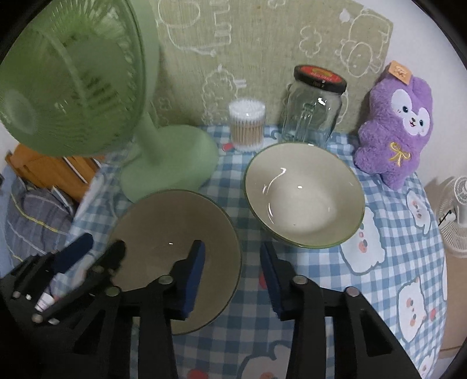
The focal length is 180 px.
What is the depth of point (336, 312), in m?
0.062
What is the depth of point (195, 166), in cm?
25.3
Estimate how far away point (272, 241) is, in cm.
20.5
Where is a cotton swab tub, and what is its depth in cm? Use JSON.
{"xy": [247, 123], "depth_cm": 23.6}
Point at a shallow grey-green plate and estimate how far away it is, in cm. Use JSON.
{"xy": [163, 230], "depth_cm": 17.0}
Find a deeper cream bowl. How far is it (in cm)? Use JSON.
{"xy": [303, 195], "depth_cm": 20.1}
